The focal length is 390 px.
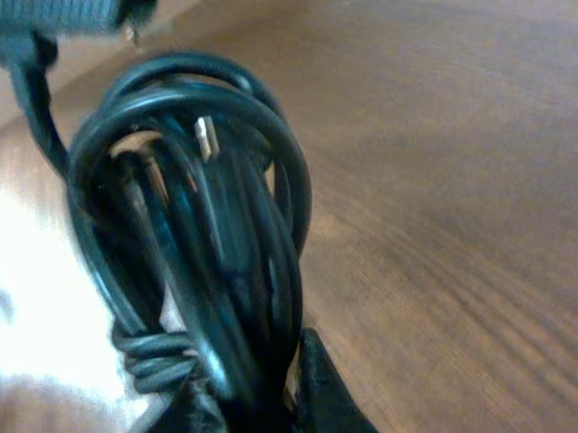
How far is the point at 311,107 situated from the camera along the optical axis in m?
0.405

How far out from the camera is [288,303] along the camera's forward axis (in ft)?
0.295

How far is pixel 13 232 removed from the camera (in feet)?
1.459

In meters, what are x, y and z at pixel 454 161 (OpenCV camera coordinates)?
(0.123, -0.041, 0.299)

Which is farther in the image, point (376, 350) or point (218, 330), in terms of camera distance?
point (376, 350)

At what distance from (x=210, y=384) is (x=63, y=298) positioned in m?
0.337

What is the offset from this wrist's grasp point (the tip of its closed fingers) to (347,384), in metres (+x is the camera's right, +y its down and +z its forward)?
(0.038, 0.059, 0.126)

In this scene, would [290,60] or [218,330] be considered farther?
[290,60]

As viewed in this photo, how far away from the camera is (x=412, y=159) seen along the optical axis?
0.314 meters

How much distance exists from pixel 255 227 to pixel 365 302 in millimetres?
175

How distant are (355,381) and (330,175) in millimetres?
170

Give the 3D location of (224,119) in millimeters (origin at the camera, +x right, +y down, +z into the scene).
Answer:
(-16, -24, 96)

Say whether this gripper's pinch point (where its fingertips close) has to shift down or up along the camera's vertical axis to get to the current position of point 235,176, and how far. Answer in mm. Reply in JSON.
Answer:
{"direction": "up", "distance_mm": 44}

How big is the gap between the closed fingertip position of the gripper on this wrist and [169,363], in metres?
0.027

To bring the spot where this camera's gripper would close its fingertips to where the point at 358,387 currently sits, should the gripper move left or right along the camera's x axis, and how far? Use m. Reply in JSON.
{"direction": "right", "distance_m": 0.044}

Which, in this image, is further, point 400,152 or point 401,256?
point 400,152

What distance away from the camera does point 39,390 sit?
0.936ft

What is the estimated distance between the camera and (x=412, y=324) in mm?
231

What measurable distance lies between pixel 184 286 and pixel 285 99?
1.240 ft

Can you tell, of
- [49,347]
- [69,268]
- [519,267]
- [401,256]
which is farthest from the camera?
[69,268]

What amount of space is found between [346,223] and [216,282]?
0.713 feet

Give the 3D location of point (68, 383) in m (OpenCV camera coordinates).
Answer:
(-0.165, 0.124, 0.281)

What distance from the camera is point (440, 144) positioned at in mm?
315

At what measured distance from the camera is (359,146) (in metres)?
0.344

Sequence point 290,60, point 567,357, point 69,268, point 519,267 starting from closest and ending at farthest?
point 567,357
point 519,267
point 69,268
point 290,60

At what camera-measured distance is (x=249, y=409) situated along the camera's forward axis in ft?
0.249

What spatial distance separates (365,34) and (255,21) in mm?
224
